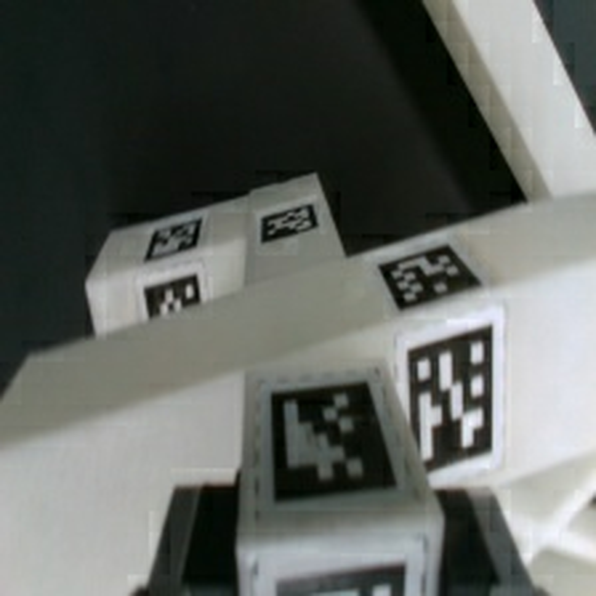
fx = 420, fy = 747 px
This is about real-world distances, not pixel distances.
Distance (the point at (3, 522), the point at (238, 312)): 0.061 meters
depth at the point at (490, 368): 0.107 meters
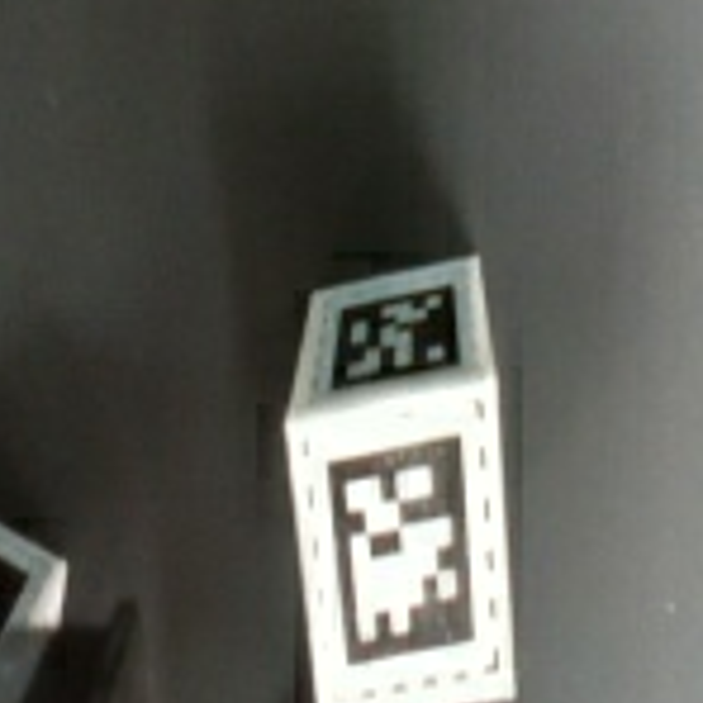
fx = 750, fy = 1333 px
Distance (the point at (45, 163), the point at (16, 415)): 0.028 meters
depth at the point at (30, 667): 0.079 meters
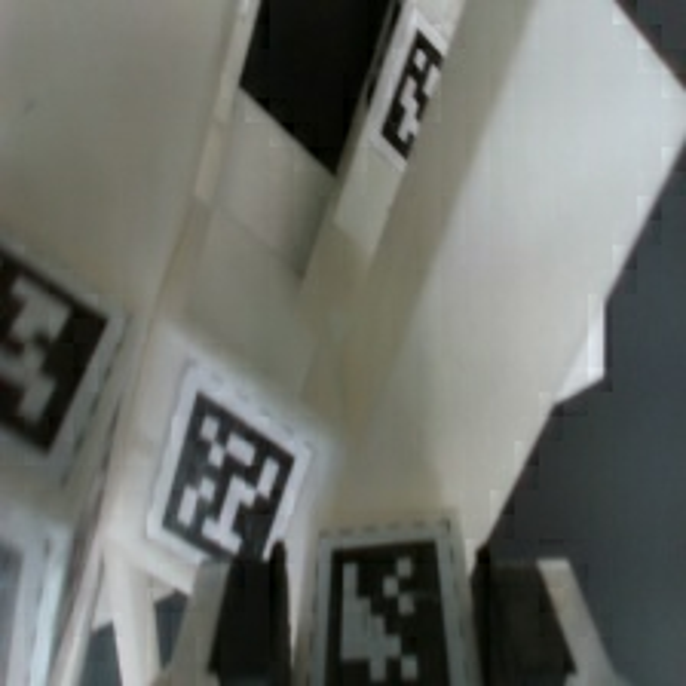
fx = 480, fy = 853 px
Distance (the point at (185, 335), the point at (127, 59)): 0.027 meters
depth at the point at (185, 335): 0.086 meters
